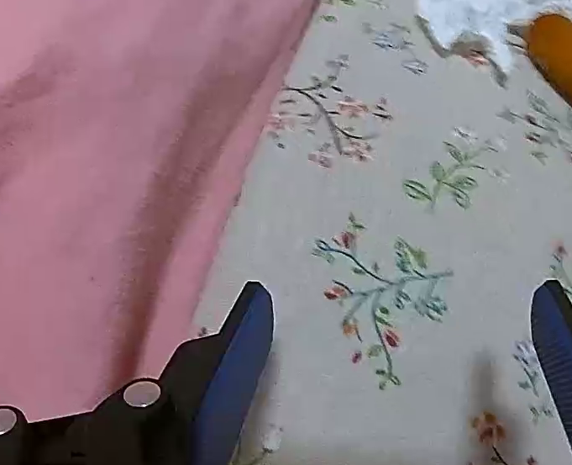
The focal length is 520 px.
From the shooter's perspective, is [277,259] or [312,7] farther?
[312,7]

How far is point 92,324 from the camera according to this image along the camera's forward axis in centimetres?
13.6

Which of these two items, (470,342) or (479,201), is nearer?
(470,342)

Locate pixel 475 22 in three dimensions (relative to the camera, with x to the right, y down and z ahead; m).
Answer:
(0.085, -0.096, 0.213)

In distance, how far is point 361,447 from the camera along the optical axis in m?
0.141

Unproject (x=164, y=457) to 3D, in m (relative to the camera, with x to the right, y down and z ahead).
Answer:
(-0.020, 0.035, 0.076)

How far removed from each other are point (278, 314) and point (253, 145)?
0.062m

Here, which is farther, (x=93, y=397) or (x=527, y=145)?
(x=527, y=145)

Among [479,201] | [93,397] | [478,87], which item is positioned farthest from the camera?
[478,87]

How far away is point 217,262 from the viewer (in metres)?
0.164

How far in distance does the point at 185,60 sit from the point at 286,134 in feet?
0.149

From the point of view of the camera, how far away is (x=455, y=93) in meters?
0.203

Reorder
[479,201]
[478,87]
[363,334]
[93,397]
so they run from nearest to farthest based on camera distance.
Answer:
[93,397], [363,334], [479,201], [478,87]

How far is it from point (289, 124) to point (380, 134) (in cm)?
3.5

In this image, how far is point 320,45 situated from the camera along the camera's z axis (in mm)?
207

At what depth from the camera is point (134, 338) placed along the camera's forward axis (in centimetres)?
14.7

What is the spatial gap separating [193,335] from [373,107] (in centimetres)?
10.9

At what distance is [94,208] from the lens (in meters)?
0.141

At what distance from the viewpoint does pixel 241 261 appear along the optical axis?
0.164 metres

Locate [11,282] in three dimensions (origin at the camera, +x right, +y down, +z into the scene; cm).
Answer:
(-7.4, 1.5, 12.5)

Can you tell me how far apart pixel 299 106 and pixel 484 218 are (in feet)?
0.263

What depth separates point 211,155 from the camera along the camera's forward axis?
0.588ft

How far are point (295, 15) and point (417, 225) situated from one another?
110mm
